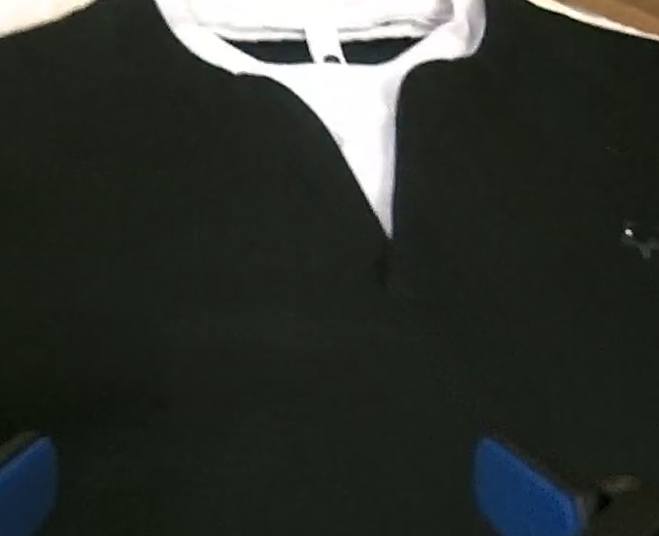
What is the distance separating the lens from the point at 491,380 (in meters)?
0.267

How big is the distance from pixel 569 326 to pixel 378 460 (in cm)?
10.0

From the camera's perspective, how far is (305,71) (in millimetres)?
362

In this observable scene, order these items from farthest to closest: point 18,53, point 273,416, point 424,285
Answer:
1. point 18,53
2. point 424,285
3. point 273,416

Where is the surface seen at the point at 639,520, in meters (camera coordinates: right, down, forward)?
(0.042, 0.033, 0.086)

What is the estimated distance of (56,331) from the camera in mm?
252

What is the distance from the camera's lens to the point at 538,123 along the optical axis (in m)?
0.350

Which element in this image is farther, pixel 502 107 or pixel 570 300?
pixel 502 107

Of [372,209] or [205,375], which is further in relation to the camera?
[372,209]

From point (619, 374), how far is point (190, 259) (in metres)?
0.179

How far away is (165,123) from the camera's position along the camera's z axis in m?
0.322

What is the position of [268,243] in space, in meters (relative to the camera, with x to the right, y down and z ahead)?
(-0.024, -0.010, 0.290)

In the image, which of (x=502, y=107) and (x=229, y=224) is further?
(x=502, y=107)

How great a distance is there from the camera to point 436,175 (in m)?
0.322

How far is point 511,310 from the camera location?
286 mm

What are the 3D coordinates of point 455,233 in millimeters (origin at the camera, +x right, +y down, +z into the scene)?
(54, -14, 305)

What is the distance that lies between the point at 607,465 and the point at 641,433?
0.071 ft

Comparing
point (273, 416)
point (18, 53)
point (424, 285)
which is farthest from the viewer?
point (18, 53)

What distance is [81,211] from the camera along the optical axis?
0.939ft

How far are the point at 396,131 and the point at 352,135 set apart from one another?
0.021 m

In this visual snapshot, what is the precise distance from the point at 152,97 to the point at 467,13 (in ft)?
0.609

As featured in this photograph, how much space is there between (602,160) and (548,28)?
0.105 metres

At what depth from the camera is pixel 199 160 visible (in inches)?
12.27
